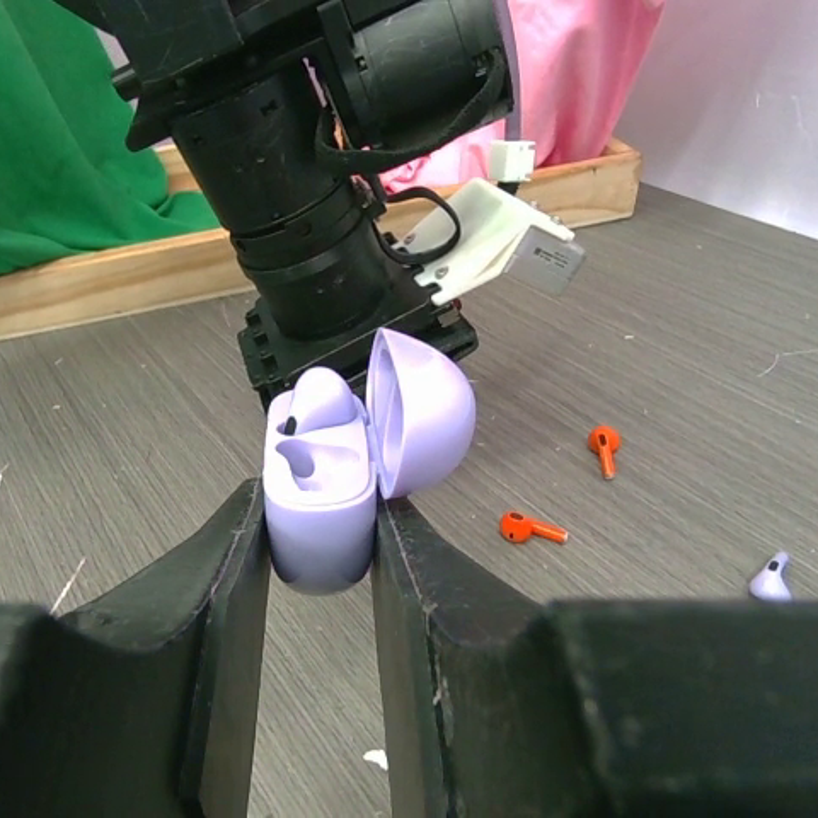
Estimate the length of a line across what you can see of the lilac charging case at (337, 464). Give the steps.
Physical size ≈ 4.5 cm
Edge pixels: (271, 543), (435, 349)
Size in the image = sqrt((435 - 271)^2 + (543 - 349)^2) = 254 px
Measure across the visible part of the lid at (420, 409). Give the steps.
Physical size ≈ 2.7 cm
Edge pixels: (420, 343), (420, 488)
Size in the image = 488 - 343 = 145 px
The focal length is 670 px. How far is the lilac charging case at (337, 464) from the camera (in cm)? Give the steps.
Distance = focal length * physical size / size in the image = 670 * 4.5 / 254 = 11.9 cm
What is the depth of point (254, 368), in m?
0.303
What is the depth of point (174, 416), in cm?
43.2
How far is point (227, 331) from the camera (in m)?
0.501
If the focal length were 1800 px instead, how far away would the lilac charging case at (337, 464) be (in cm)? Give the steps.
Distance = focal length * physical size / size in the image = 1800 * 4.5 / 254 = 31.9 cm
